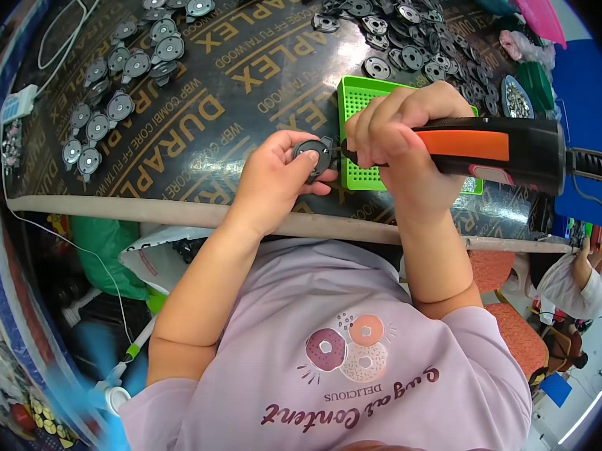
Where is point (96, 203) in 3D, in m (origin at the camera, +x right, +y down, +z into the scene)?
(-0.320, -0.036, 0.256)

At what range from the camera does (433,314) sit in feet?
0.888

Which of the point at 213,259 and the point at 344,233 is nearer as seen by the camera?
the point at 213,259

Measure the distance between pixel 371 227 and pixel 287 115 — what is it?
0.189 meters

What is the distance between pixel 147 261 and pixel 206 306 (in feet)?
1.437

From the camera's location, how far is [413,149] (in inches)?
3.78

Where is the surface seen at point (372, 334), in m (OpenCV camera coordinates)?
(0.073, 0.110, 0.208)

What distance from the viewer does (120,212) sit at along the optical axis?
0.854 feet

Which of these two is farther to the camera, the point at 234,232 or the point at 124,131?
the point at 124,131

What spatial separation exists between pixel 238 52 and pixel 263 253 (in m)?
0.325

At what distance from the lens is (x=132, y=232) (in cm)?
86.4

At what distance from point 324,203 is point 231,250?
14.1 centimetres

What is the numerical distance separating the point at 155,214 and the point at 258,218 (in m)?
0.168

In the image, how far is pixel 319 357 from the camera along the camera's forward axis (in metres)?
0.192

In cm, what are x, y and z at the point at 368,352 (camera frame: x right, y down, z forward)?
(6.7, 12.4, 19.6)

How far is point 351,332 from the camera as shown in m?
0.218

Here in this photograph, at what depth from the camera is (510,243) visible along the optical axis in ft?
1.178

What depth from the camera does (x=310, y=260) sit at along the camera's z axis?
1.093ft

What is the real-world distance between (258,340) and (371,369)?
11.8cm

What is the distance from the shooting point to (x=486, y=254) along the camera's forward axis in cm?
71.4
